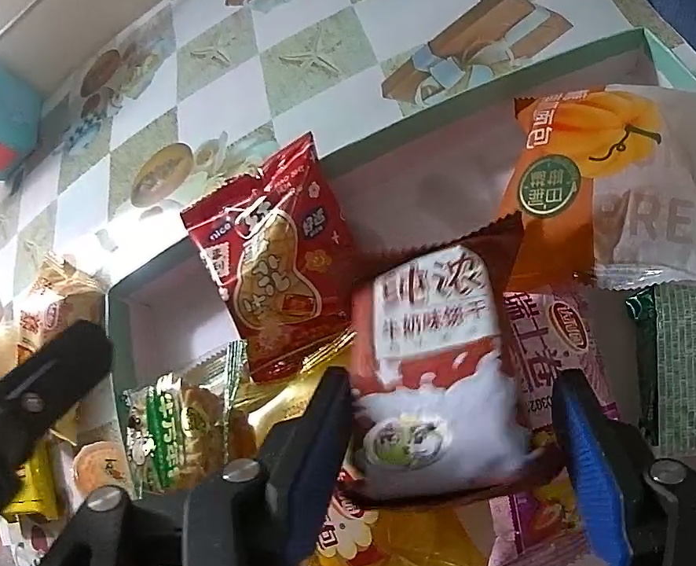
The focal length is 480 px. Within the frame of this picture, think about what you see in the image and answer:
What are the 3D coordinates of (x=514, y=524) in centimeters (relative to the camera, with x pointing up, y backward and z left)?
(-7.3, -12.6, -4.6)

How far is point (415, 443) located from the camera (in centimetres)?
9.7

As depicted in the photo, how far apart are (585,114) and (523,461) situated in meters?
0.111

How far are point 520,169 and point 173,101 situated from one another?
256 mm

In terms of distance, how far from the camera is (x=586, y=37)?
0.662ft

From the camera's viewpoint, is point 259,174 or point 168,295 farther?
point 168,295

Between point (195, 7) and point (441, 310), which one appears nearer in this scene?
point (441, 310)

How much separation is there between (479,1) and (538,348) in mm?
199

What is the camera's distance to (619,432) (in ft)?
0.261

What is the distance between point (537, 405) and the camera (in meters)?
0.132

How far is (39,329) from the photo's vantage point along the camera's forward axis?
0.245 m

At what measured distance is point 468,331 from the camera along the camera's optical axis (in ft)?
0.345

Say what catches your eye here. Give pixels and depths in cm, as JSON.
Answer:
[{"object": "red peanut packet", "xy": [272, 264], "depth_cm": 18.4}, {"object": "pumpkin bread packet", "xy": [565, 185], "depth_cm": 13.1}, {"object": "red-and-white milk biscuit packet", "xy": [440, 373], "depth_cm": 10.2}]

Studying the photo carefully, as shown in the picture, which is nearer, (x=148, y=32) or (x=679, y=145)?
(x=679, y=145)

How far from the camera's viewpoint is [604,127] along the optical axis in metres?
0.129

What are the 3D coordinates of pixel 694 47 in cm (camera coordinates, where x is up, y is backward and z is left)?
(12.0, -17.7, -17.0)

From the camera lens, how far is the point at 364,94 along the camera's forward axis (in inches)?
9.42

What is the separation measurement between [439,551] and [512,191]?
12.1cm
